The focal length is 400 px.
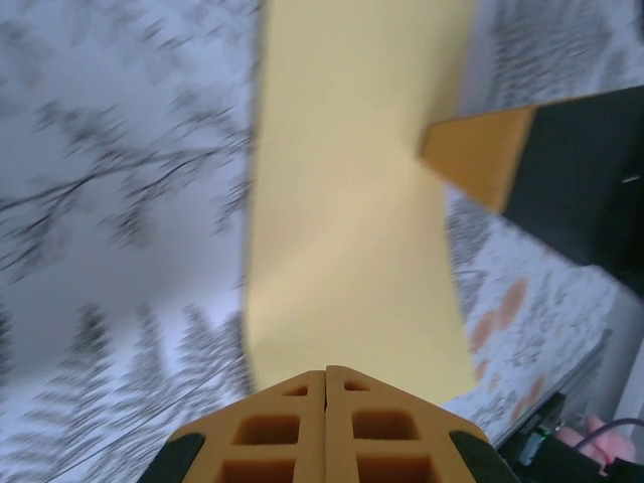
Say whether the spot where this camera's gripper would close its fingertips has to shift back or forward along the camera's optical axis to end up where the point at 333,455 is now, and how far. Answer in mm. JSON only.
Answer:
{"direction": "back", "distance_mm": 36}

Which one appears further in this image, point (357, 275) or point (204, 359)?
point (357, 275)

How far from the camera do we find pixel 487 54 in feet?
0.558

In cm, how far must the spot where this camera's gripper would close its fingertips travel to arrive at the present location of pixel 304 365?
5.6

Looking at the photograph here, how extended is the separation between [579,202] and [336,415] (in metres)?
0.110

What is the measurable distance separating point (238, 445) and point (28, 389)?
0.060m

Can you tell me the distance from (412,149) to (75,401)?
135 millimetres

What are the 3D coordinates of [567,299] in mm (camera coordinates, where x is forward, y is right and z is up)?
(376, 239, -55)

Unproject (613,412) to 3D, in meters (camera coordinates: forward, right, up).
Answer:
(0.650, 0.490, -0.282)

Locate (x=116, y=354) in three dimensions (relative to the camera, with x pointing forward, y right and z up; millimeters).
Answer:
(99, -51, -29)

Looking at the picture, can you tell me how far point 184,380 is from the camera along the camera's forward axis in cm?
11.5

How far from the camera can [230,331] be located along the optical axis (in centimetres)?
12.1

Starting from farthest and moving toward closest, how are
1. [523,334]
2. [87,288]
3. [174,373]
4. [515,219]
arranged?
[523,334] > [515,219] > [174,373] > [87,288]

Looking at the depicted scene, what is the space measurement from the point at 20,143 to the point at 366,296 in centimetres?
12.3

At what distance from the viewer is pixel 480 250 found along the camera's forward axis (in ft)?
0.720

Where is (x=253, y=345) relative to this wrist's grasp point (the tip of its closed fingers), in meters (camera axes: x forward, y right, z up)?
(0.036, -0.023, 0.001)

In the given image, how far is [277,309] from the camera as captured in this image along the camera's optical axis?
0.430ft

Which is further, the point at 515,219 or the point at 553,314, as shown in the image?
the point at 553,314

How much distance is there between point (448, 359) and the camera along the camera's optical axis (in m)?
0.234

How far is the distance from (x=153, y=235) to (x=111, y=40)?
0.043m

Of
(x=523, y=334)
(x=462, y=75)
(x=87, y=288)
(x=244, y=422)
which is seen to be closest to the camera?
(x=244, y=422)

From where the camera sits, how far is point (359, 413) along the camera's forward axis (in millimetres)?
71

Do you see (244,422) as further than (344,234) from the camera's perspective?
No

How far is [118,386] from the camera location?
0.102 meters

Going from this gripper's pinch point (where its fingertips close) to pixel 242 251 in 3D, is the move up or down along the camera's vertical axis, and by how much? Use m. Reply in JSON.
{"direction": "up", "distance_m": 0.032}

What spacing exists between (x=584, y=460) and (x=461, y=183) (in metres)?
0.386

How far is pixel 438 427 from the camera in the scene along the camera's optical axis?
6.4 cm
